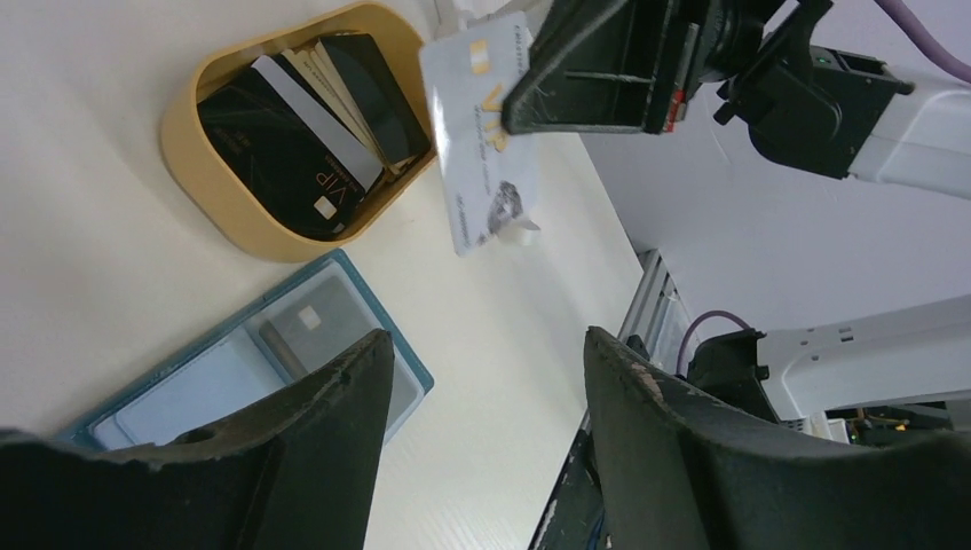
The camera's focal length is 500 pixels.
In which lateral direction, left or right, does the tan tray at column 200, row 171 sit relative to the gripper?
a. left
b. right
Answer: a
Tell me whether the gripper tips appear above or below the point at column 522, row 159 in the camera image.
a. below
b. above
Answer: a
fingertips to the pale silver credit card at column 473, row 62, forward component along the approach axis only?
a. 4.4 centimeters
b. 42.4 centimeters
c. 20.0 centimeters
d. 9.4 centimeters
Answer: d
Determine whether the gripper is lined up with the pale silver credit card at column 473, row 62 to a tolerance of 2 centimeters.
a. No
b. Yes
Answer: a
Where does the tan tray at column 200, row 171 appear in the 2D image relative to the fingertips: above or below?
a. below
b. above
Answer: b
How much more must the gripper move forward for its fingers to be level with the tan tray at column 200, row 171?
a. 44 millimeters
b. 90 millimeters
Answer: b
